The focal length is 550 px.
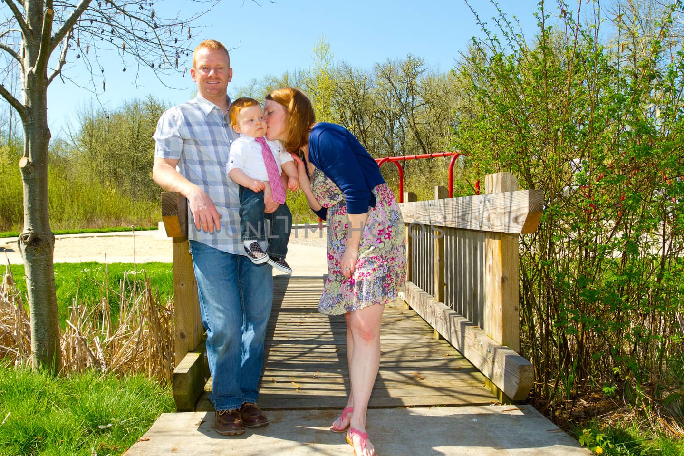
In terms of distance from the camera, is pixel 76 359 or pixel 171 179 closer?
pixel 171 179

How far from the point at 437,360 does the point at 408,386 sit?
57 centimetres

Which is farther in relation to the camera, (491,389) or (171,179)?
(491,389)

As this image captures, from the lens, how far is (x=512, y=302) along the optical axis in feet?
9.23

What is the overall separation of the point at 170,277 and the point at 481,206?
5.03 metres

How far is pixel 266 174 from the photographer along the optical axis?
239 cm

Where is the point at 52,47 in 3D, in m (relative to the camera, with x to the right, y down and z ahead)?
(-1.80, -1.12, 3.39)

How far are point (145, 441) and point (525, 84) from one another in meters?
2.68

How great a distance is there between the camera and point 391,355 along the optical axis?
11.9ft

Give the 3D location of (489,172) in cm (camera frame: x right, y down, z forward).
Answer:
(95, -36, 356)

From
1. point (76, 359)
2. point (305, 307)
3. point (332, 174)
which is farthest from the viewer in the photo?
point (305, 307)

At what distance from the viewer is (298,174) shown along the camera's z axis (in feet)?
8.33

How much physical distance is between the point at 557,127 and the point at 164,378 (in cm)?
268

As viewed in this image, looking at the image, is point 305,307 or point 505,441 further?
point 305,307

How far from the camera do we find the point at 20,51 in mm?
3661

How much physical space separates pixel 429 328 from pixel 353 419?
224 centimetres

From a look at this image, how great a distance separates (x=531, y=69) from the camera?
3039 mm

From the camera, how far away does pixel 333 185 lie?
2417 mm

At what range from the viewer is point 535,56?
3.08m

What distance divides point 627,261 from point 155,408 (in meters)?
2.62

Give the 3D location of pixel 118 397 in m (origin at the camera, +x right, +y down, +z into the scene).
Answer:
(-1.16, 0.88, 2.82)

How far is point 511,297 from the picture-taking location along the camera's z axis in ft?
9.21

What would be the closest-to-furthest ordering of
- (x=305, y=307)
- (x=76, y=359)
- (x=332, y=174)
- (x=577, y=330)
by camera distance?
1. (x=332, y=174)
2. (x=577, y=330)
3. (x=76, y=359)
4. (x=305, y=307)
